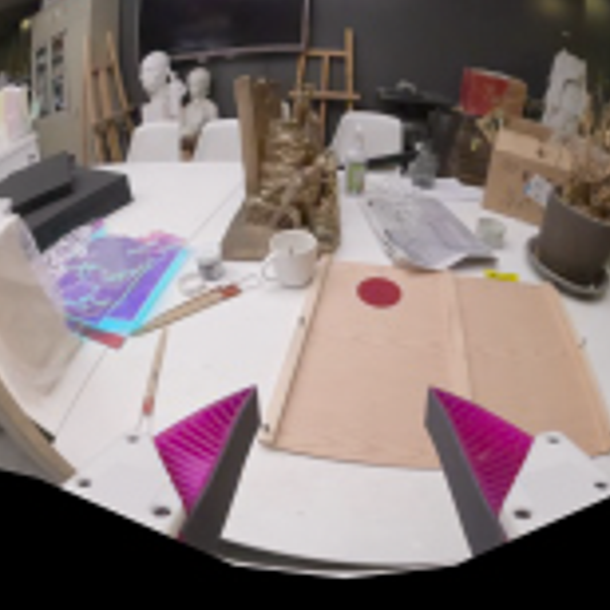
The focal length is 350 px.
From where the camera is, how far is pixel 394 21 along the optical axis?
1799 millimetres

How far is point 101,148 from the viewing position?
7.429 feet

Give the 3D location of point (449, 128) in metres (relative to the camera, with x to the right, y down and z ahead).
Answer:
(0.940, -1.156, 1.929)

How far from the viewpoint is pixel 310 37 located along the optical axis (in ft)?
6.493

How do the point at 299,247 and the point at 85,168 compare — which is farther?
the point at 85,168

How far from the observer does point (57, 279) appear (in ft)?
2.178

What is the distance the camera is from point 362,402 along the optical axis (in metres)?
0.495

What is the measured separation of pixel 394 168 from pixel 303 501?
1853 mm

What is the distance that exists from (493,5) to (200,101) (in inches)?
94.37

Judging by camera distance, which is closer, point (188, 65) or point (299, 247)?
point (299, 247)

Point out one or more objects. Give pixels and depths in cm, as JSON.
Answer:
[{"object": "book", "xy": [120, 287], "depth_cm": 64.8}, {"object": "potted plant", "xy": [580, 231], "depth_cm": 57.3}, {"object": "easel", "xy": [322, 97], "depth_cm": 220.7}, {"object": "table", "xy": [299, 505], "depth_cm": 38.0}, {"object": "small cup", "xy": [295, 259], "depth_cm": 64.5}, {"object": "flat paper sheet", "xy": [437, 358], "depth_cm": 55.0}]

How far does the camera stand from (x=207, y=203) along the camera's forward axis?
1.018 meters

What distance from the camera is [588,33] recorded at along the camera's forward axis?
1350 millimetres

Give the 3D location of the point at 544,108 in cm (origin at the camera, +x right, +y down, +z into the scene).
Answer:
(163.6, -132.5, 166.7)

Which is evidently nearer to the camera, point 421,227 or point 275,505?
point 275,505

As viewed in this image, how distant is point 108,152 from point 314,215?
2.650m

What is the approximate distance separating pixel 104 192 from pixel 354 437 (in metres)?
1.002

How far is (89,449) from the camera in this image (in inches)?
16.24
